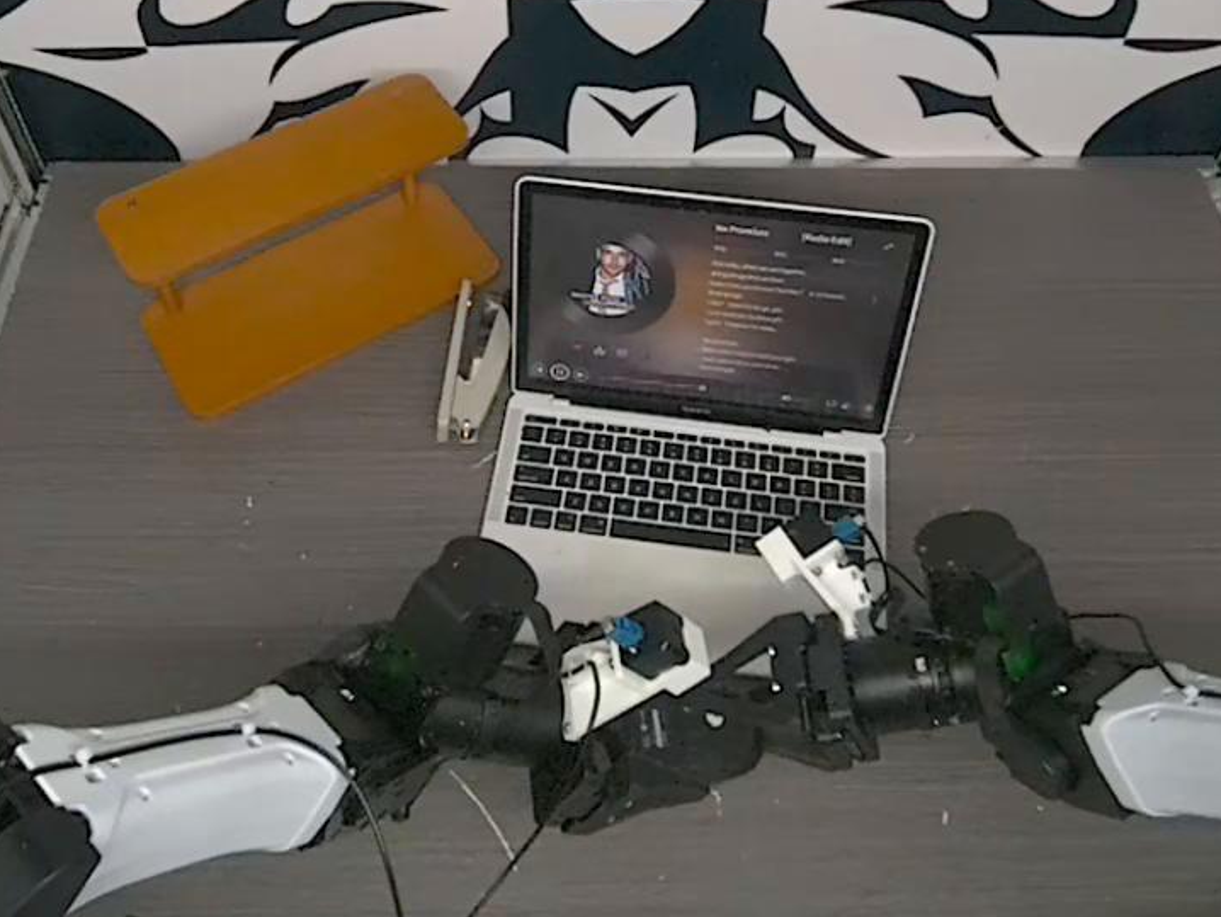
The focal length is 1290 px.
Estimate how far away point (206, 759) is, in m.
0.548
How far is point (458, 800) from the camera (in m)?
0.856
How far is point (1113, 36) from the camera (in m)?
1.154
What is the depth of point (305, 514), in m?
0.993
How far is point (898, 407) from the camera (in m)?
1.003
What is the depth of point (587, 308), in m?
0.989
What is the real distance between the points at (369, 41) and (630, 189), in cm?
34.9
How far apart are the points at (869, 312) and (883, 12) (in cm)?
33.1
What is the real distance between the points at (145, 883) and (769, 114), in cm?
88.4
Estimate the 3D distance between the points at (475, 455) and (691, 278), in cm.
22.3
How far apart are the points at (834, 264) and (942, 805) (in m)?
0.374
